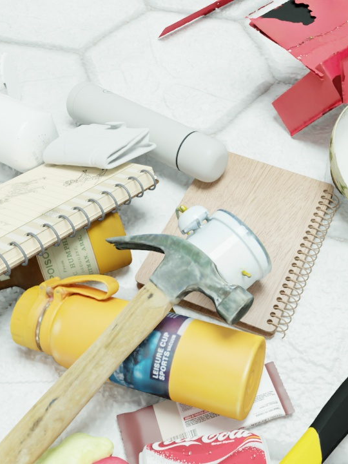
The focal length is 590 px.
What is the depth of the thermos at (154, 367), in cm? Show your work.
Edge pixels: (17, 300), (260, 375)
Physical span parallel to the image plane ~ 23.7 cm
Span in the image = sqrt((260 - 17)**2 + (375 - 300)**2) = 254 px
Depth = focal length * physical span / span in the image = 590 * 23.7 / 254 = 55.1 cm
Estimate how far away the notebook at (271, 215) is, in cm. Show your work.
Edge pixels: (298, 173), (236, 326)
Physical span parallel to the image plane ~ 18.6 cm
Span in the image = sqrt((298 - 236)**2 + (326 - 173)**2) = 165 px
Depth = focal length * physical span / span in the image = 590 * 18.6 / 165 = 66.5 cm
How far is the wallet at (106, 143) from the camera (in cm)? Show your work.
Edge pixels: (43, 152), (155, 145)
Physical span parallel to the image plane ~ 12.8 cm
Span in the image = sqrt((155 - 43)**2 + (152 - 145)**2) = 112 px
Depth = focal length * physical span / span in the image = 590 * 12.8 / 112 = 67.4 cm
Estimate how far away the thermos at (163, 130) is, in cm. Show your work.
Edge pixels: (68, 94), (225, 169)
Physical span parallel to the image plane ~ 21.1 cm
Span in the image = sqrt((225 - 68)**2 + (169 - 94)**2) = 174 px
Depth = focal length * physical span / span in the image = 590 * 21.1 / 174 = 71.5 cm
